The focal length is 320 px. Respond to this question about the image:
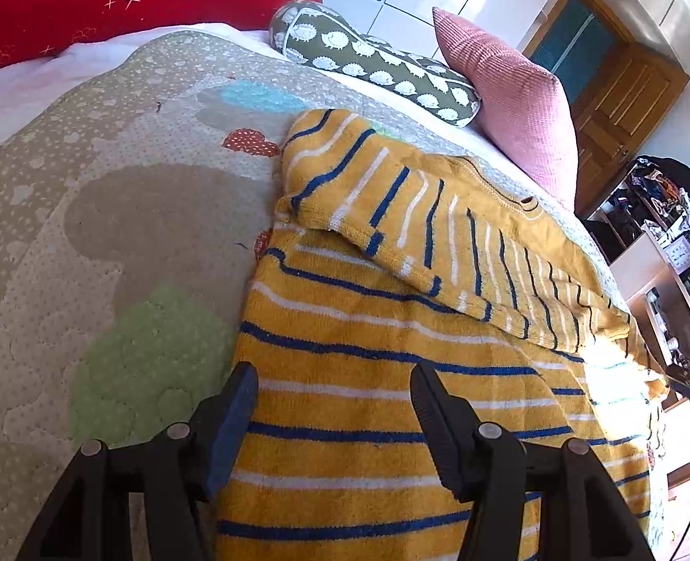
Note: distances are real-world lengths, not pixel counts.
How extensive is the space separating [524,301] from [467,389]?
10.3cm

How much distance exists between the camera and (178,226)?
0.489ft

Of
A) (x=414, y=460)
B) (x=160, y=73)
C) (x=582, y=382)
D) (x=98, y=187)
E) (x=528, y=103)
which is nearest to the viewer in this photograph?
(x=414, y=460)

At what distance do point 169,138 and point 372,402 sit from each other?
21.5 centimetres

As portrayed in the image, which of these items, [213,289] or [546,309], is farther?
[546,309]

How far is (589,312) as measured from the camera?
0.803 feet

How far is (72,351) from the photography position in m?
0.09

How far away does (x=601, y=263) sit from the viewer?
0.47m

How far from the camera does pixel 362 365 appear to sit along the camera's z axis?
5.43 inches

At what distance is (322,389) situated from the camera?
0.12 meters

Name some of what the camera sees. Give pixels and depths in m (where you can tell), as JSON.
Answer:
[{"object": "knitted mustard-yellow sweater", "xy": [378, 402], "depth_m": 0.128}, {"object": "quilted bedspread", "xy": [79, 227], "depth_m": 0.119}, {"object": "soft red blanket", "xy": [79, 0]}, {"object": "ribbed pink pillow", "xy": [517, 98], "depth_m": 0.398}, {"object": "long green bolster", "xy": [368, 62], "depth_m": 0.423}]

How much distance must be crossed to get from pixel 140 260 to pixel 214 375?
0.221ft

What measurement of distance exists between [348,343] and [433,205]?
13.1cm

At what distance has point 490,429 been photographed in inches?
2.85

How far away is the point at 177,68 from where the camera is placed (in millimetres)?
253

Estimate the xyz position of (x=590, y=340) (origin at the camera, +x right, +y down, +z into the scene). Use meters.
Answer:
(0.235, 0.055, 0.231)

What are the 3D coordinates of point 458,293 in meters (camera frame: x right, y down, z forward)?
(0.069, 0.007, 0.182)

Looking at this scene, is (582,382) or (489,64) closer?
(582,382)
